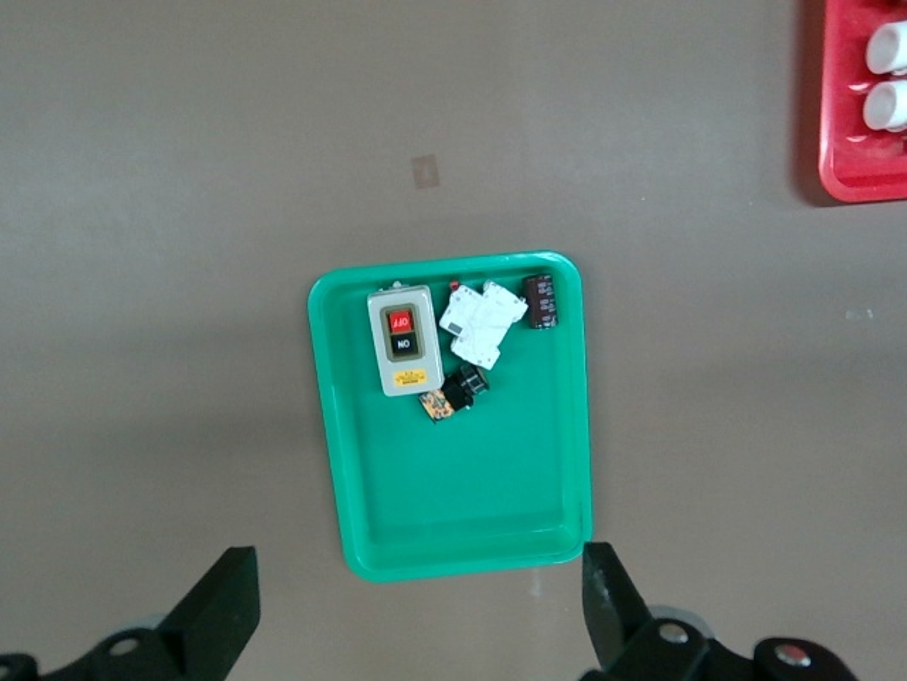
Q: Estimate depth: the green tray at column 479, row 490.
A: 23.4 inches
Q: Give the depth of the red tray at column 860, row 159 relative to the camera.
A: 21.2 inches
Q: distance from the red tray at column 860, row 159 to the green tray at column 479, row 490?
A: 20.1 inches
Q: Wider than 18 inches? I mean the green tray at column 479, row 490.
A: No
